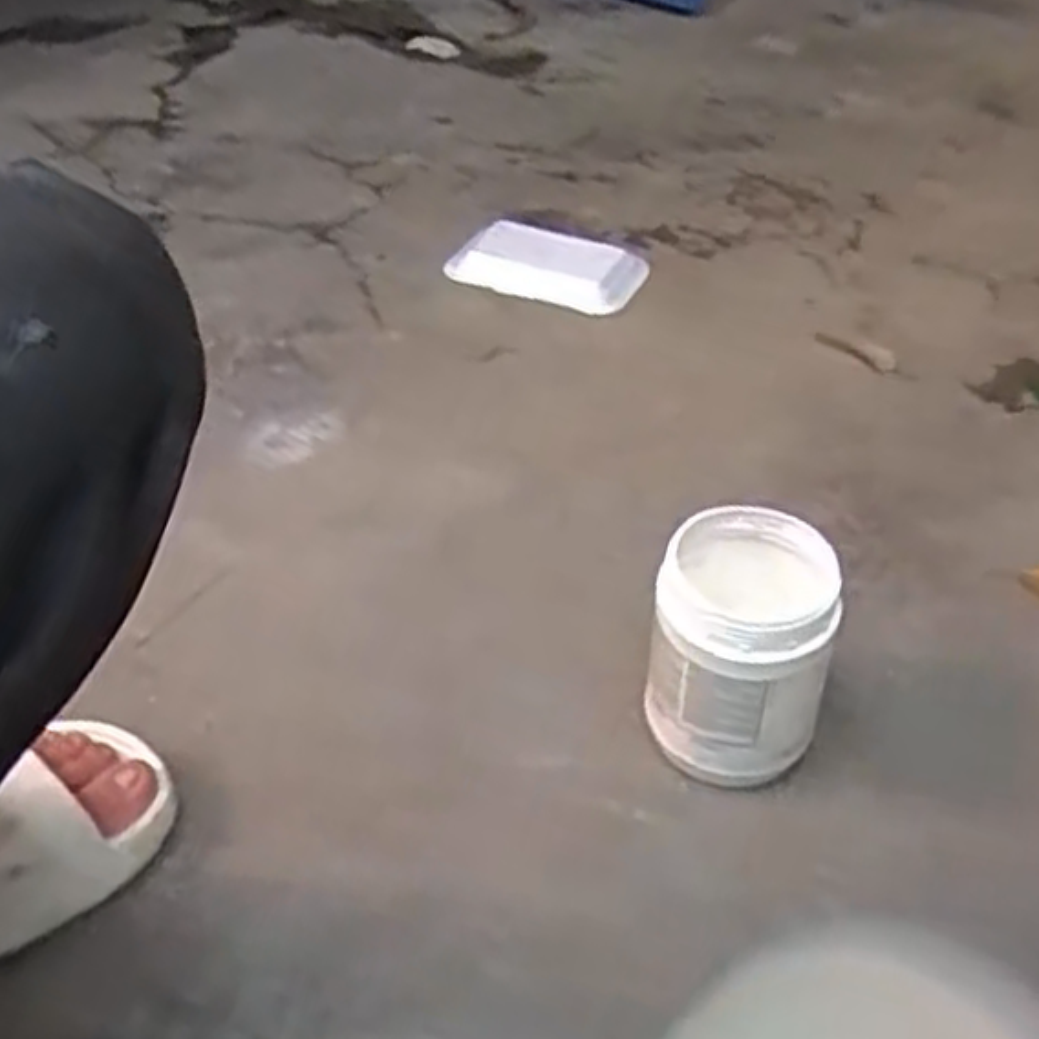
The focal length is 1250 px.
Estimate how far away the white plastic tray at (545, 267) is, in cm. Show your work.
Edges: (463, 245), (640, 290)
Real span ≈ 16.7 cm
Span in pixels = √((640 − 463)² + (290 − 245)²) = 183 px
Depth = focal length × real span / span in pixels = 1250 × 16.7 / 183 = 114.1 cm
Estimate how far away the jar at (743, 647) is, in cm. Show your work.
Edges: (743, 505), (743, 789)
Real span ≈ 16.3 cm
Span in pixels = 789 − 505 = 284 px
Depth = focal length × real span / span in pixels = 1250 × 16.3 / 284 = 71.7 cm
